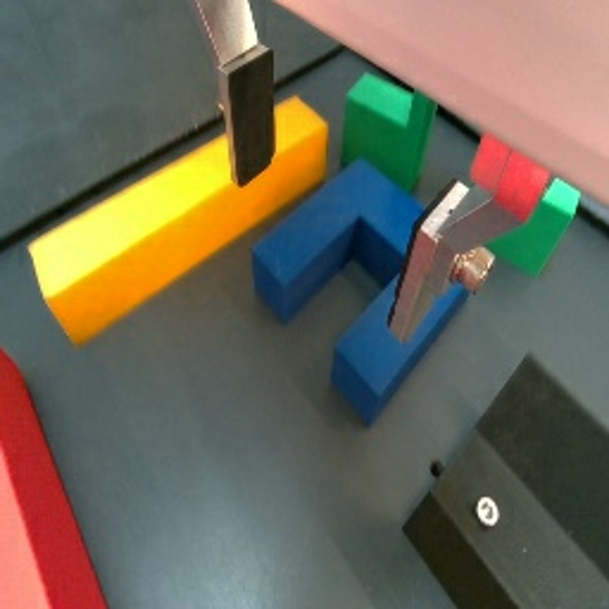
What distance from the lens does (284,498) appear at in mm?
187

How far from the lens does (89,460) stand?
194 mm

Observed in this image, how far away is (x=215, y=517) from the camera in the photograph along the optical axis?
18.3cm

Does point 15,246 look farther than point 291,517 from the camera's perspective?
Yes

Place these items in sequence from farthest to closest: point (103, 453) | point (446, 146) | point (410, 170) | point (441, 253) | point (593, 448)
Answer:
point (446, 146) > point (410, 170) > point (103, 453) > point (593, 448) > point (441, 253)

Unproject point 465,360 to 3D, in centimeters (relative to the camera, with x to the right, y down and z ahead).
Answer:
(10.1, 2.4, 22.4)

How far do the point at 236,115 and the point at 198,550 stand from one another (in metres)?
0.147

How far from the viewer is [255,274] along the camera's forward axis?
235 mm

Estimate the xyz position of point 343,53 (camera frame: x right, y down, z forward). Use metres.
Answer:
(0.049, -0.200, 0.389)

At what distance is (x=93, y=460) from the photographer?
0.195 m

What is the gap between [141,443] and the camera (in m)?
0.199

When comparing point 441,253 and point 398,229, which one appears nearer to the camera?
point 441,253

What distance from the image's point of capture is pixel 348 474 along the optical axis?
19.3 centimetres

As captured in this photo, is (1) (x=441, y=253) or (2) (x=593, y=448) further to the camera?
(2) (x=593, y=448)

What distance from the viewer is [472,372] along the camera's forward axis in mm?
221

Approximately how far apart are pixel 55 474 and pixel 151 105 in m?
0.215

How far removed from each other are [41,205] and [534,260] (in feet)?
1.128

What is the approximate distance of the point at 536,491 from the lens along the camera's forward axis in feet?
0.594

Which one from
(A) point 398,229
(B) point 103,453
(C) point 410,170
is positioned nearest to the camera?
(B) point 103,453

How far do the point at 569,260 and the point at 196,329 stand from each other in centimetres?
26.0

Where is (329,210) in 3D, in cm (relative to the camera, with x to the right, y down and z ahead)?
(2.0, -4.6, 23.8)

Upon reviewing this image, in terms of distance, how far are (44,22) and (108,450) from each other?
0.229 meters

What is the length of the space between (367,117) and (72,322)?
22.0 centimetres
